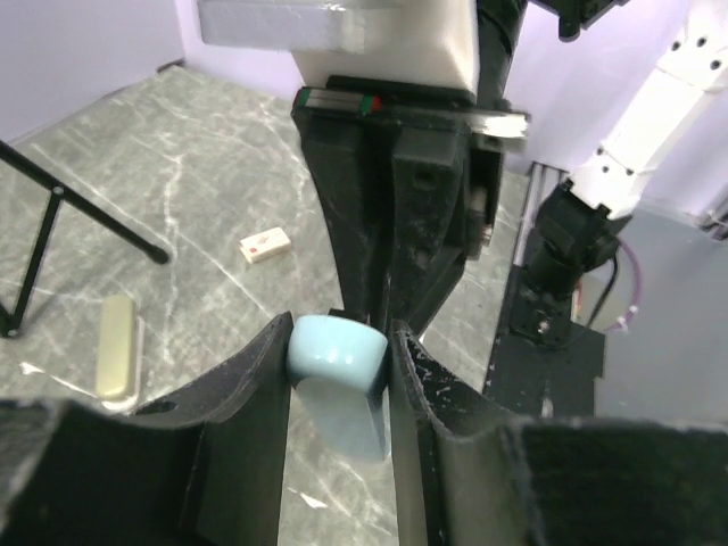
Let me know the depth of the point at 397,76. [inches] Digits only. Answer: 5.4
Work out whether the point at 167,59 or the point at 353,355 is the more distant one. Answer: point at 167,59
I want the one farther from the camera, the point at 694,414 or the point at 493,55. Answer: point at 694,414
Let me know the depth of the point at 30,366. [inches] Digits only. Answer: 16.7
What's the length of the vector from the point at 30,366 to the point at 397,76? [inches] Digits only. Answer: 18.3
